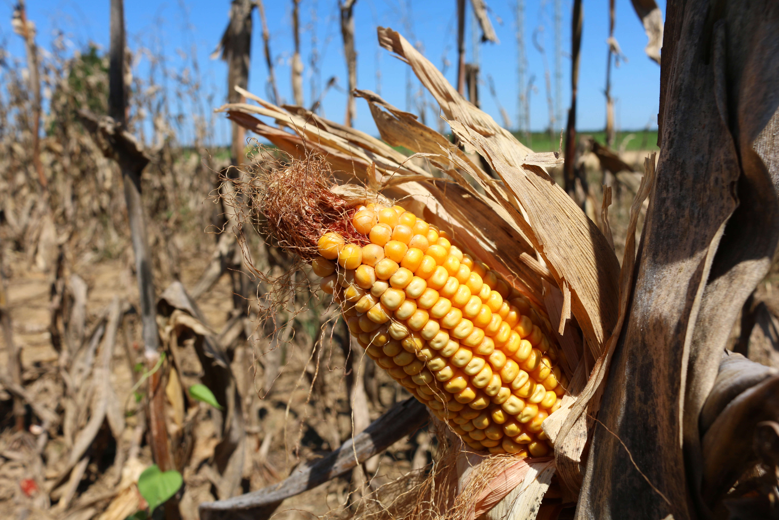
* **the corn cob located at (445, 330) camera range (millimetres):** 197
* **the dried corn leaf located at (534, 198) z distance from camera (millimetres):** 211
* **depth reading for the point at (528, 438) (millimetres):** 218
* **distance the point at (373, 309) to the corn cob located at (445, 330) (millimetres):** 29
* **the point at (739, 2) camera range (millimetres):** 163
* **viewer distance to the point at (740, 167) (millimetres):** 162
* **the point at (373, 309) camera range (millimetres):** 193
